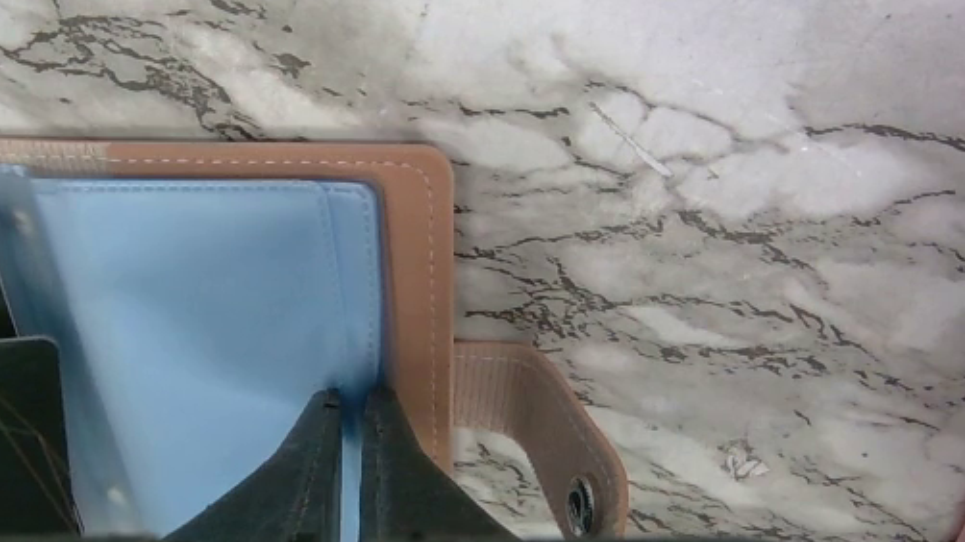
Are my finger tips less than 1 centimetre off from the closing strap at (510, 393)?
No
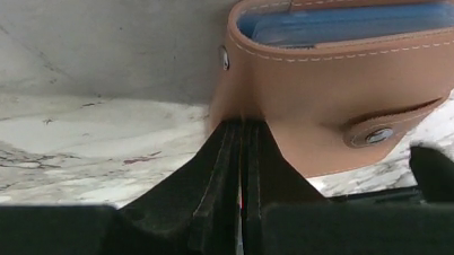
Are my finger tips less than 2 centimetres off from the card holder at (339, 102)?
No
